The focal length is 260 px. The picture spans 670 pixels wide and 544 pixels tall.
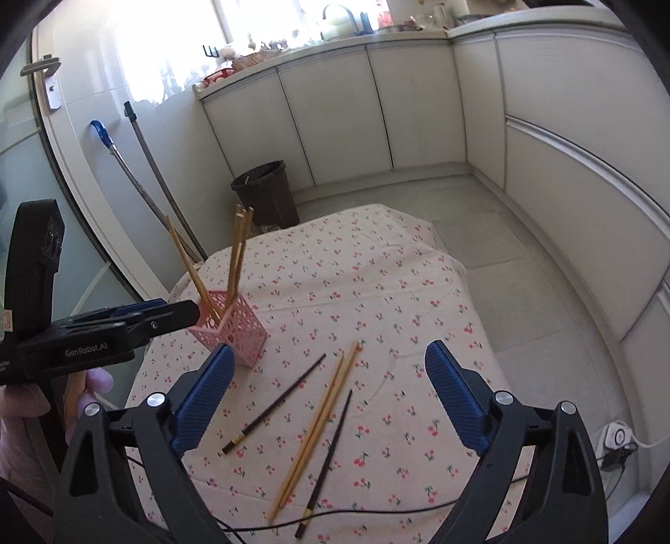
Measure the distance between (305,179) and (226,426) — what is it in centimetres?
117.7

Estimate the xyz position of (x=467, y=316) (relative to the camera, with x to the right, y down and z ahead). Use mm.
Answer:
(194, 55, 324)

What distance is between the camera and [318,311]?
41.1 cm

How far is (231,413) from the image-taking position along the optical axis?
30.6 cm

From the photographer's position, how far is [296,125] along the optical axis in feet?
3.430

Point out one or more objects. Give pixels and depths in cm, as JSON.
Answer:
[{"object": "dark bin", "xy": [265, 194], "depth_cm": 100.5}, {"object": "holder", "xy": [235, 330], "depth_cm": 32.7}, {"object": "banded stick", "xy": [276, 404], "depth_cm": 30.4}]

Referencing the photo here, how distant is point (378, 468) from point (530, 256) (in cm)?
81.6

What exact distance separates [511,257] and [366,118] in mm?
849

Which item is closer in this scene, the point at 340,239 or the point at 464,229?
the point at 340,239

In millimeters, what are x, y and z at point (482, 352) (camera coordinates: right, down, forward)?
(193, 97, 278)

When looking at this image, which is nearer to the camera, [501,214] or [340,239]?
[340,239]

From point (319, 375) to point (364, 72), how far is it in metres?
1.164

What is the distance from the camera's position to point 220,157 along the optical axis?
1107 millimetres

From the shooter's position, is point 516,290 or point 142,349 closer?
point 142,349

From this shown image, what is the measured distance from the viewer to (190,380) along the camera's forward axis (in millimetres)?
79

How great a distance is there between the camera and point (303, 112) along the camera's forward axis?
100.0 centimetres

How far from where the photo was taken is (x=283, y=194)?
106.0cm

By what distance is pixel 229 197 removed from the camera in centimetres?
116.9
